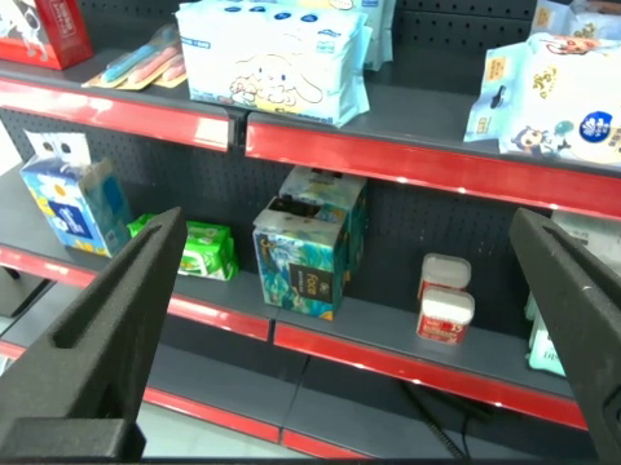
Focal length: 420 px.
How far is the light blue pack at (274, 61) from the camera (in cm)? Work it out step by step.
True size ≈ 20.3 cm
Edge pixels: (184, 52), (362, 70)
Size in the image = √((362 − 184)² + (70 − 52)²) = 179 px
Distance from the camera = focal length × true size / size in the image = 420 × 20.3 / 179 = 47.6 cm
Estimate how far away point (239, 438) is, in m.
1.089
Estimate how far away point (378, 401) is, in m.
1.006
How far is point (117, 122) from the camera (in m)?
0.538
